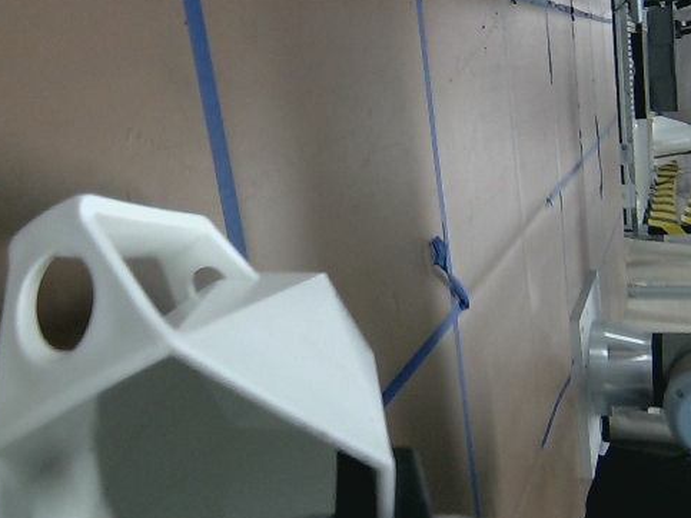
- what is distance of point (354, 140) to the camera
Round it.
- 35 cm.
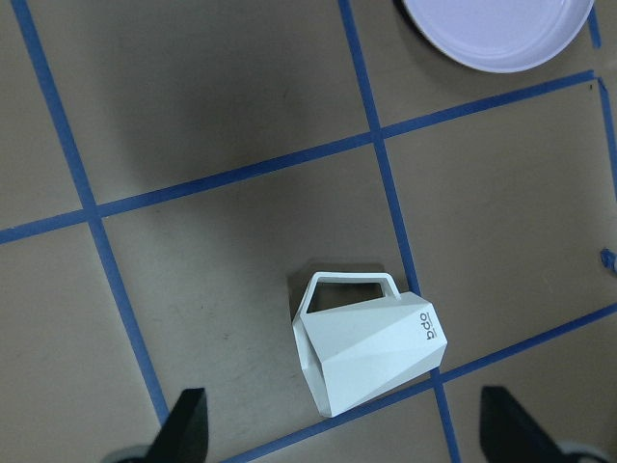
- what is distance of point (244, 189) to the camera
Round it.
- 37 cm.
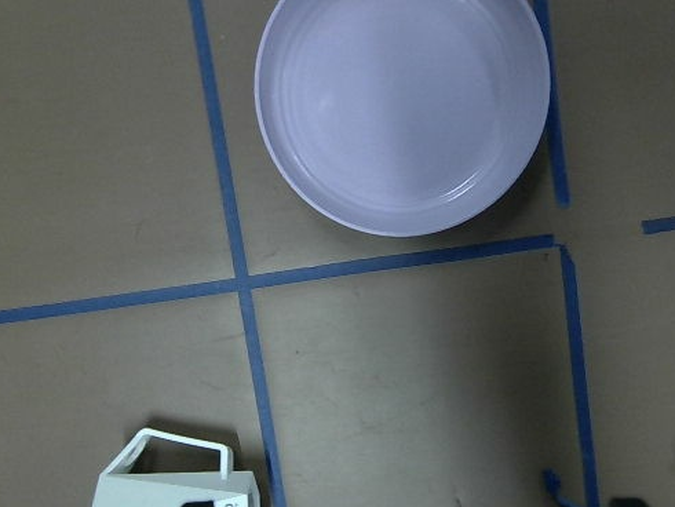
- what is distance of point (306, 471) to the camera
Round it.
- 49 cm.
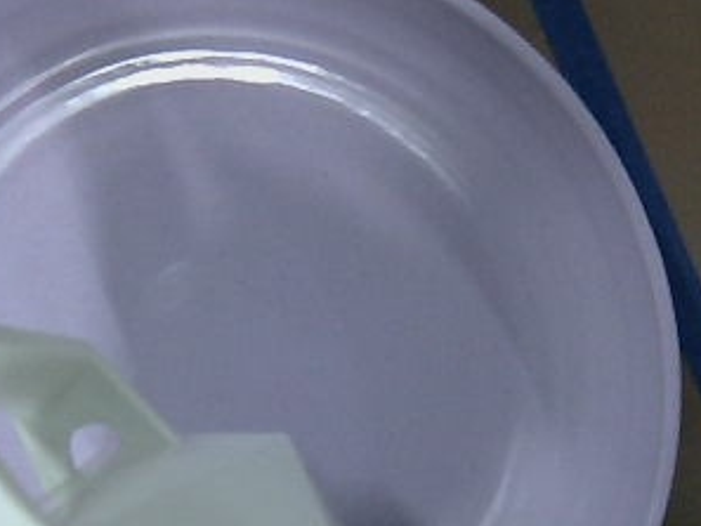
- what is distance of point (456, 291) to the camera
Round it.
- 25 cm.
